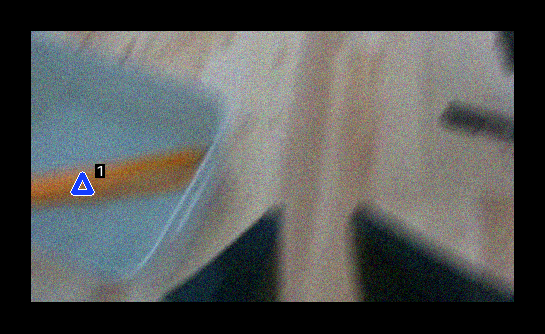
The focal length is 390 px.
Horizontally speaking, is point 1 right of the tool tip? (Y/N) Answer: N
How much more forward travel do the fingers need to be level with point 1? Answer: 165 mm
